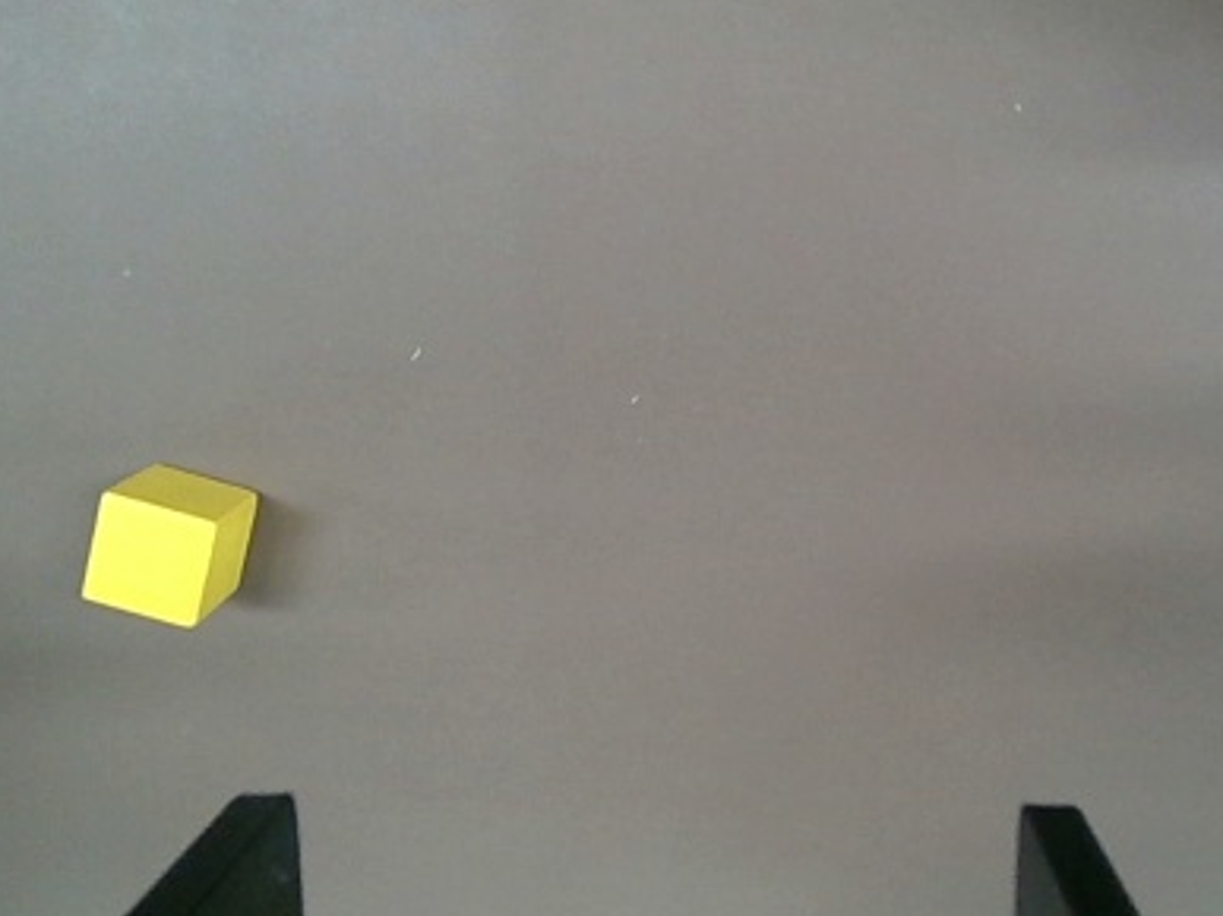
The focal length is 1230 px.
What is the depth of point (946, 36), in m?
0.52
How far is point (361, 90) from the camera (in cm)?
51.9
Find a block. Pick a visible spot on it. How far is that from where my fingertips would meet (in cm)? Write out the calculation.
Where the fingertips would meet: at (670, 835), depth ~ 16.4 cm
Block: at (169, 541), depth ~ 50.8 cm
Ahead = object depth - fingertip depth = 50.8 - 16.4 = 34.4 cm
Right of the fingertips ~ -23.2 cm
Down from the fingertips ~ 0.4 cm
Straight-line distance = sqrt(ahead**2 + right**2 + down**2) = sqrt(34.4**2 + (-23.2)**2 + 0.4**2) = 41.5 cm
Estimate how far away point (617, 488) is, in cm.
55.5
